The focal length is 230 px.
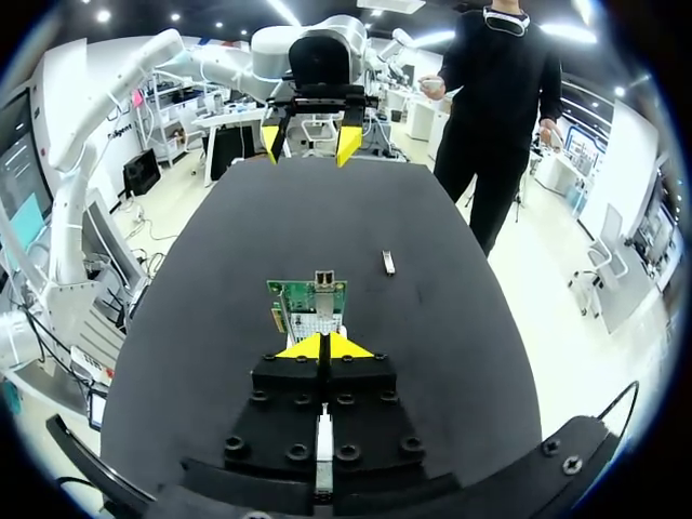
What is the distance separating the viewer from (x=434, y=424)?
19.8 cm

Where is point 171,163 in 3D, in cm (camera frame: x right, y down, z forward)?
(-261.2, -143.3, 279.5)

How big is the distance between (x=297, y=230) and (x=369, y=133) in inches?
87.07

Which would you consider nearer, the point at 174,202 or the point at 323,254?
the point at 323,254

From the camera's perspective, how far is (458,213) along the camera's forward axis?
19.92 inches

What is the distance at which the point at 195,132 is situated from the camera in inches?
84.31

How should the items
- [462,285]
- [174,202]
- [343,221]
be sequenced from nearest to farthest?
[462,285] < [343,221] < [174,202]

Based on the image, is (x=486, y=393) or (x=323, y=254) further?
(x=323, y=254)

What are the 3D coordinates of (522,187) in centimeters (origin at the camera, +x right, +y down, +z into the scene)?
(241.1, -83.2, 208.7)

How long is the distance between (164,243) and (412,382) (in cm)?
205.8

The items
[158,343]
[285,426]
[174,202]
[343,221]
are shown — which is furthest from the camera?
[174,202]

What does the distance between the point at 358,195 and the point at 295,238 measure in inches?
8.16

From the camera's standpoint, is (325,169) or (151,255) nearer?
(325,169)

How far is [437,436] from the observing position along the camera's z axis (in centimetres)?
18.6

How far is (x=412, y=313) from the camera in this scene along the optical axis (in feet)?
1.04

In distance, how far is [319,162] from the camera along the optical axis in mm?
683

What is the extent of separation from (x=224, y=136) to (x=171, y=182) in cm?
109.7

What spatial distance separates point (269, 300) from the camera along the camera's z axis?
13.21 inches

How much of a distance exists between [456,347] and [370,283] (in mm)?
169

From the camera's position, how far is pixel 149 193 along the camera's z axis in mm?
2266

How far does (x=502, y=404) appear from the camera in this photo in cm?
19.6

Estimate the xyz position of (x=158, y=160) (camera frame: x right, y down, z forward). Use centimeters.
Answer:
(-294.8, -155.2, 277.3)

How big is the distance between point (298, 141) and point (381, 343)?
102.36 inches
